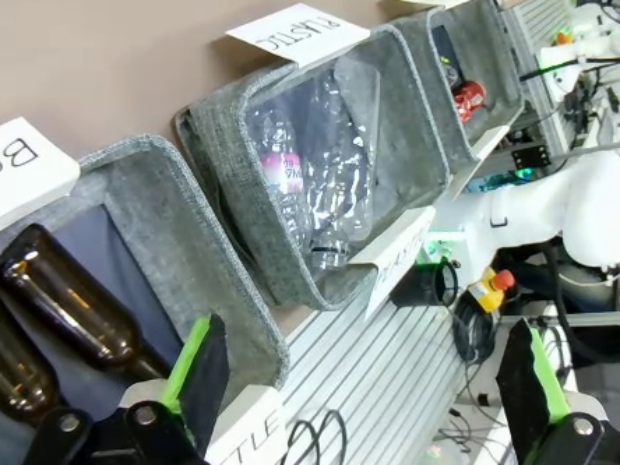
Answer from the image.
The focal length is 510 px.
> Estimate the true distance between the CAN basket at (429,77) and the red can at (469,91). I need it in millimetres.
194 mm
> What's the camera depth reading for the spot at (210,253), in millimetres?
390 mm
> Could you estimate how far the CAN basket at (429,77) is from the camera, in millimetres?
636 mm
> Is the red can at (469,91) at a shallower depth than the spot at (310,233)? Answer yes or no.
no
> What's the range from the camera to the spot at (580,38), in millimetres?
1965 mm
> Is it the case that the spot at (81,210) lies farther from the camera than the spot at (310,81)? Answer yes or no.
no
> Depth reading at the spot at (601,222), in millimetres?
714 mm
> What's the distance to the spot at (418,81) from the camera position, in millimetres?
586 mm
